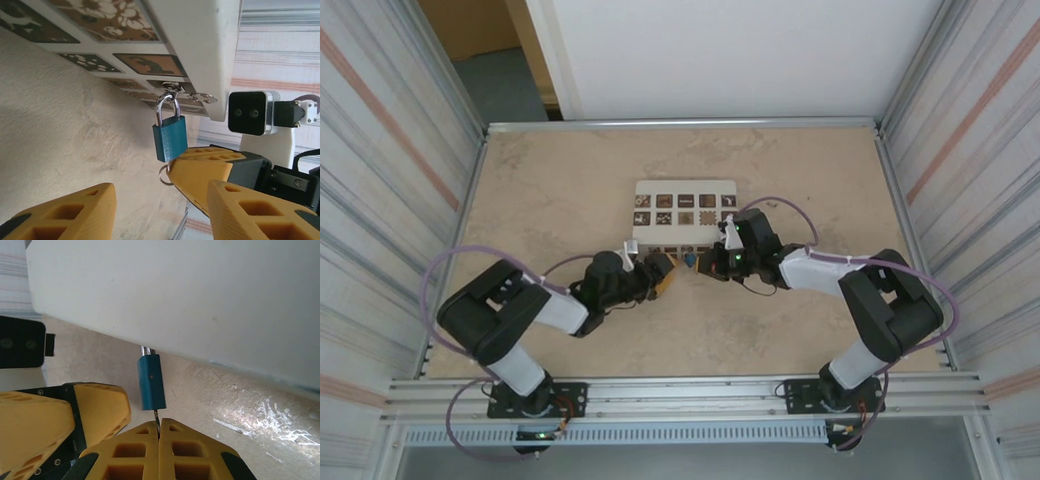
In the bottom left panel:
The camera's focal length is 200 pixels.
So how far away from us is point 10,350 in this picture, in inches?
6.2
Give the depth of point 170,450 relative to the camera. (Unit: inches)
2.6
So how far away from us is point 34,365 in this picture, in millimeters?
173
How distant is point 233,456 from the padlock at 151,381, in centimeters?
4.2
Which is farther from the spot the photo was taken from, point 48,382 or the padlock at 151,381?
point 48,382
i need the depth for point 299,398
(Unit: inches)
3.8
